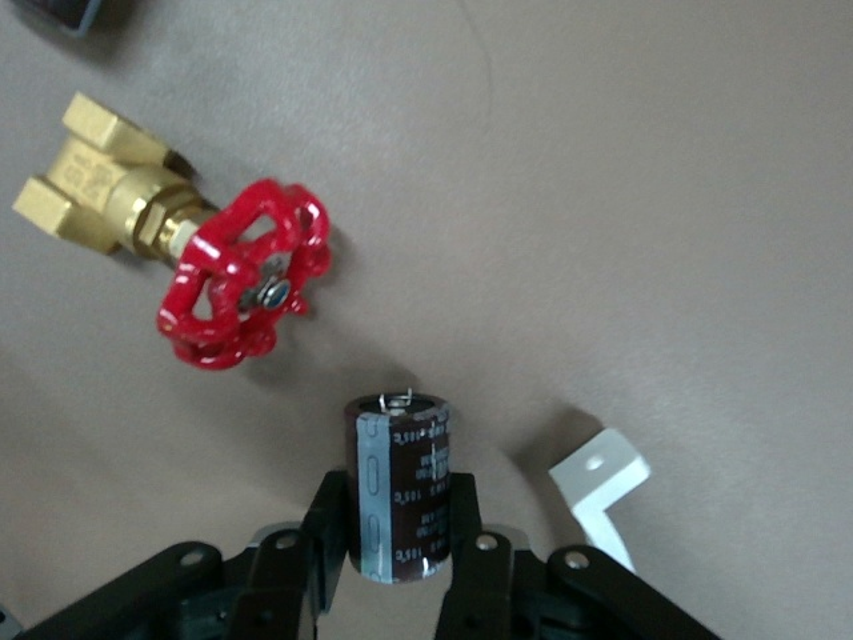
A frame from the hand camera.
the brown cylindrical electrolytic capacitor at pixel (397, 487) width across: 2.7 cm.
depth to the red-handled brass valve at pixel (240, 272): 11.0 cm.
the brown cylindrical electrolytic capacitor at pixel (397, 487) overall length: 5.0 cm.
